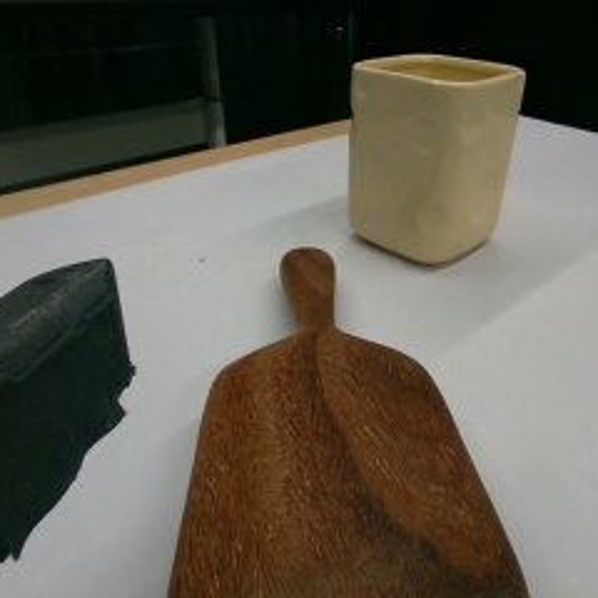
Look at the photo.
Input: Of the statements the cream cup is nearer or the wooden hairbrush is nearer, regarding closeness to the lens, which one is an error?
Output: the cream cup is nearer
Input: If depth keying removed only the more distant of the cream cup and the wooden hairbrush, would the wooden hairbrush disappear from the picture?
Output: no
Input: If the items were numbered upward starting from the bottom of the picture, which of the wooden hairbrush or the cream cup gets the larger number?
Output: the cream cup
